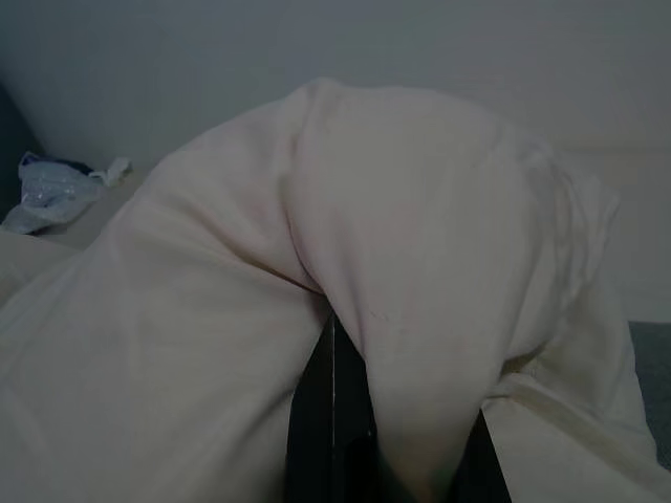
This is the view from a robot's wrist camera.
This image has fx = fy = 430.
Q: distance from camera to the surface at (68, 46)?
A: ~32.4 inches
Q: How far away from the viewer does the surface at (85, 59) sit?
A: ~32.6 inches
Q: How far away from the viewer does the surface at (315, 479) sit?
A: ~2.4 inches
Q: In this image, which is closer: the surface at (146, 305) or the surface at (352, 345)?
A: the surface at (352, 345)
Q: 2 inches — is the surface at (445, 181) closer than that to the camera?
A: nope
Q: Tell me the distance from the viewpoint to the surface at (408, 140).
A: ~4.4 inches
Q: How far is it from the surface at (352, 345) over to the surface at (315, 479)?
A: ~0.9 inches
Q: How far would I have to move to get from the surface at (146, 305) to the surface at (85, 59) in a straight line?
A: ~36.2 inches
